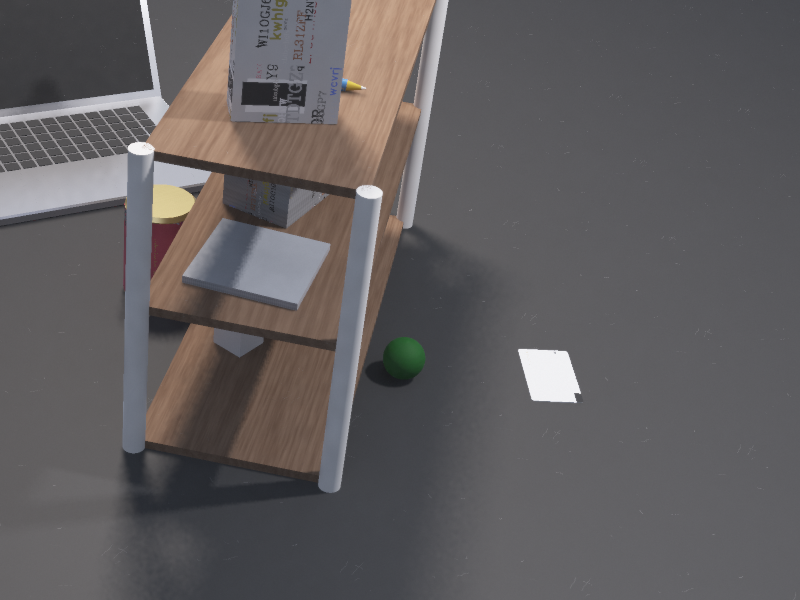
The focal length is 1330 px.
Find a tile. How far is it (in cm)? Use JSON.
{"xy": [257, 264], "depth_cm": 117.9}
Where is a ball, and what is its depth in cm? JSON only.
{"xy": [404, 358], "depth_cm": 131.3}
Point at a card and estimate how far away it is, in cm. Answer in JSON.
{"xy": [550, 376], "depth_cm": 137.6}
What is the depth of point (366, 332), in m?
1.384
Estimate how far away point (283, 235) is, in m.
1.224
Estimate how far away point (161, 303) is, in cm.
112.5
